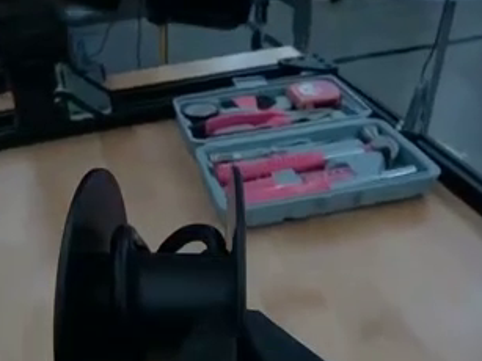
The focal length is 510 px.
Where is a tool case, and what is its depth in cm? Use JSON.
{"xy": [338, 165], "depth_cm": 47.9}
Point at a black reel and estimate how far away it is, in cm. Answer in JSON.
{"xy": [137, 292], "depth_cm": 12.5}
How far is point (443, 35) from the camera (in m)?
1.538
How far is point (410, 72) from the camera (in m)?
2.530
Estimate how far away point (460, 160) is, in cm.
46.7
